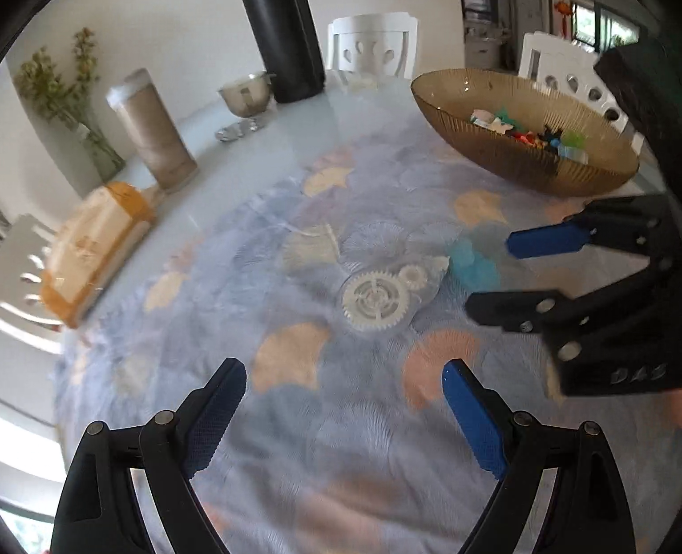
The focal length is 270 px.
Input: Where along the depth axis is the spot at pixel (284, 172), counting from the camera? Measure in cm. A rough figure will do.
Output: 29cm
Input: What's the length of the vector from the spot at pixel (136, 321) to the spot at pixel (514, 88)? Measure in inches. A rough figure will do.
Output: 21in
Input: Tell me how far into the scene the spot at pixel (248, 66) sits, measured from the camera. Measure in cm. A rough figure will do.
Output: 69cm
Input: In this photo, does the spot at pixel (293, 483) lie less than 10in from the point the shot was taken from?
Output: yes
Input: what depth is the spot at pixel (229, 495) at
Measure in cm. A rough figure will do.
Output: 11cm
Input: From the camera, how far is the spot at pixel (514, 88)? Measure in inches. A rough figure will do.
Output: 10in
